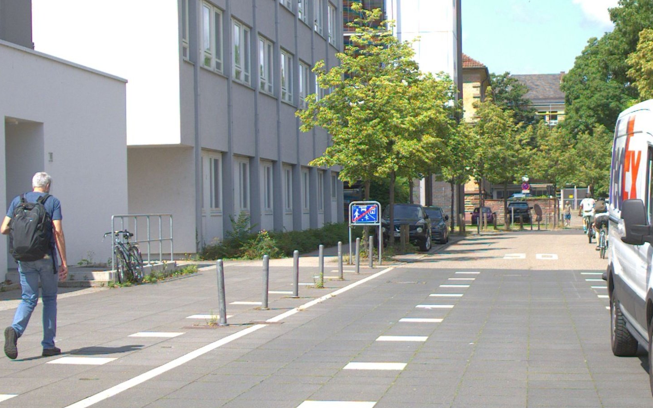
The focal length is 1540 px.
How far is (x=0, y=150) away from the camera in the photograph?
27.1 meters

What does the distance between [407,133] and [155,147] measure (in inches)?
365

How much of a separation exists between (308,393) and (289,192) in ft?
145

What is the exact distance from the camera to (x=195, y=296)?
24.6 meters

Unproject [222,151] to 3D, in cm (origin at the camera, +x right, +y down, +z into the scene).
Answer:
(-305, -153, 4523)

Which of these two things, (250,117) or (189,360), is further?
(250,117)

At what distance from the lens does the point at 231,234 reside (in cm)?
4211

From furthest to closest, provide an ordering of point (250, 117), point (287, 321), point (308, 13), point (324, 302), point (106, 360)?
1. point (308, 13)
2. point (250, 117)
3. point (324, 302)
4. point (287, 321)
5. point (106, 360)

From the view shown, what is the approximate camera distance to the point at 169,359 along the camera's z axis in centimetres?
1476

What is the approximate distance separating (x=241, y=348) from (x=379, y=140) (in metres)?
24.1

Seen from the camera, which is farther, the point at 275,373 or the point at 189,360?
the point at 189,360

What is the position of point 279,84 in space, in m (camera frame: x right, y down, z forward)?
(-1.67, -4.19, 54.71)

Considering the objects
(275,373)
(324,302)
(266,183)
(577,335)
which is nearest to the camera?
(275,373)

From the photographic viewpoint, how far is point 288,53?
56273 millimetres

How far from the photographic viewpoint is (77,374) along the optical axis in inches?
530

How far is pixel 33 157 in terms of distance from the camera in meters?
30.3

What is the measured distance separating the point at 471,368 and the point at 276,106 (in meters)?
39.8

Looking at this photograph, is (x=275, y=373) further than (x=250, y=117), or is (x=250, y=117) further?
(x=250, y=117)

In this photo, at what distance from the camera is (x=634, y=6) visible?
68520 millimetres

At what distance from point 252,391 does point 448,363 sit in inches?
115

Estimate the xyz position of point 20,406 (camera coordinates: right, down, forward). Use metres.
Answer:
(-2.24, 1.47, 11.28)

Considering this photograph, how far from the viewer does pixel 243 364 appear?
47.5 feet

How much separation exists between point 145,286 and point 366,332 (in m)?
9.47
